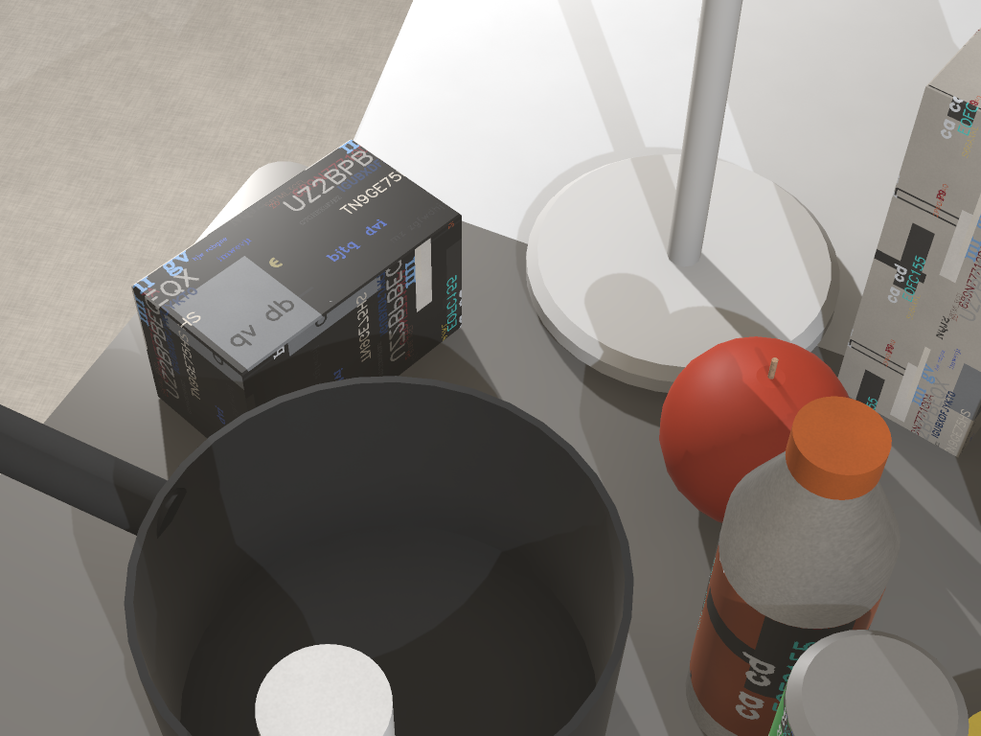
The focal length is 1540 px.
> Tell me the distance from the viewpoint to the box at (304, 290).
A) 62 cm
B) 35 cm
A) 62 cm
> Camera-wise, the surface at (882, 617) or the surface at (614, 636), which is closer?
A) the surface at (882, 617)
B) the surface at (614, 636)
B) the surface at (614, 636)
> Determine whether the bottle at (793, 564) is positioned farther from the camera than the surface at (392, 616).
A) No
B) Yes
A) No
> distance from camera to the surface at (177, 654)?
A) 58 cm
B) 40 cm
A) 58 cm
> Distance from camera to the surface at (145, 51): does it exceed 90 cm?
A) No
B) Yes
B) Yes
